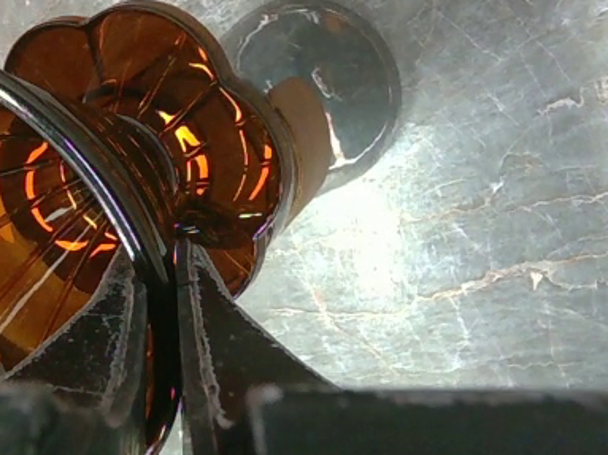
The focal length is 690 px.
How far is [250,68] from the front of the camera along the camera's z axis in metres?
0.33

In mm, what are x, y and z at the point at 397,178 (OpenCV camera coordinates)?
(41, -23, 328)

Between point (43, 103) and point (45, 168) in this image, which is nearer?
point (43, 103)

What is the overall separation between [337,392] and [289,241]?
32.6 centimetres

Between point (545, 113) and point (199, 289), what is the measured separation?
0.736 feet

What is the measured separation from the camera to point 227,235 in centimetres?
17.5

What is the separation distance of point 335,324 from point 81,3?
21.8 cm

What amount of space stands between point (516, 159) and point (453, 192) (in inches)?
1.19

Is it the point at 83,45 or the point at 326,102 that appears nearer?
the point at 83,45

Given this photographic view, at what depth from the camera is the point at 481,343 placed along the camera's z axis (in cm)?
34.9

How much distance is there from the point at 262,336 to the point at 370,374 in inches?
11.59

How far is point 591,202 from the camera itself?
0.30 m

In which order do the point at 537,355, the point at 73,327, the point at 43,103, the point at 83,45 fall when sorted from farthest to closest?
the point at 537,355 > the point at 83,45 > the point at 43,103 > the point at 73,327

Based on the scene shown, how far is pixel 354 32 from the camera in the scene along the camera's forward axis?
0.30 metres

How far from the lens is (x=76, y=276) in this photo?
0.19 m

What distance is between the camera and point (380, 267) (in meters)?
0.35

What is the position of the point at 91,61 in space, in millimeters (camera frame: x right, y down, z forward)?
(-57, -45, 174)

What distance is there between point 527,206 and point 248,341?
0.808ft

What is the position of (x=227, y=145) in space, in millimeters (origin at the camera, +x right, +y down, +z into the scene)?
(-20, -21, 176)

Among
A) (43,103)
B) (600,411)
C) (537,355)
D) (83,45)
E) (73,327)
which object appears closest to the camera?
(600,411)

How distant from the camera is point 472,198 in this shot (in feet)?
1.05

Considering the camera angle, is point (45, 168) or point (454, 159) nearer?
point (45, 168)

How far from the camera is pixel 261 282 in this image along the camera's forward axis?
0.38m
